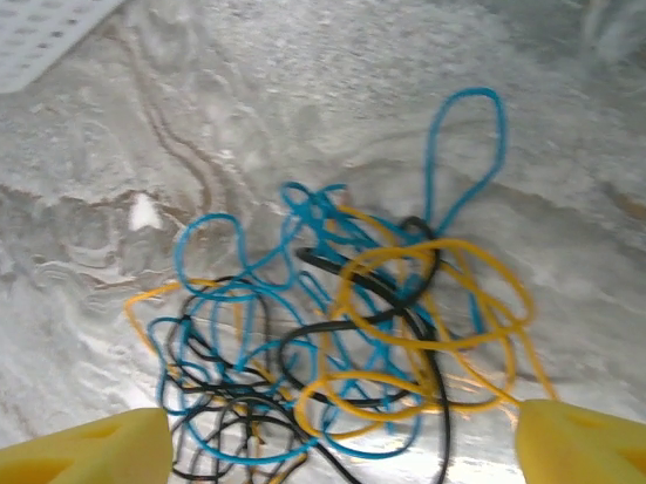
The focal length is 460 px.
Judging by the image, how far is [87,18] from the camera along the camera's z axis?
21.1 cm

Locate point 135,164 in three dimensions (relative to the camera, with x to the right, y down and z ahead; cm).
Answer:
(-8.9, -3.7, 22.0)

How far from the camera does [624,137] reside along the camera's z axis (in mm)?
119

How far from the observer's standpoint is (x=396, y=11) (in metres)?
0.151

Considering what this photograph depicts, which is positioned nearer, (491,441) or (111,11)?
(491,441)

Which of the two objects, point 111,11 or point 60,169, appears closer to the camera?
point 111,11

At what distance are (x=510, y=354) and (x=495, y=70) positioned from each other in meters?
0.085

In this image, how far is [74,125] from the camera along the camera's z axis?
0.800 feet

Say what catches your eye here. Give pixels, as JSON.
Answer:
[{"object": "cables", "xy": [337, 346]}]

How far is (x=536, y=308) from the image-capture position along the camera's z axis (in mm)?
132

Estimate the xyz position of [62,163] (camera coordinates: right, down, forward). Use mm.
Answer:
(-140, -42, 250)

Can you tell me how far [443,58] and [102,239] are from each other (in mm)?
185

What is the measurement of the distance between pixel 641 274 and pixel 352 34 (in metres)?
0.118

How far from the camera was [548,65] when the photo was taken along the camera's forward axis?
12.8cm

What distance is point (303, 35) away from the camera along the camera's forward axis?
0.170 metres

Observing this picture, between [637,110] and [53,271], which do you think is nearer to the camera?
[637,110]

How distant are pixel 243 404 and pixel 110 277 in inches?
4.13

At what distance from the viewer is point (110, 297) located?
234 mm
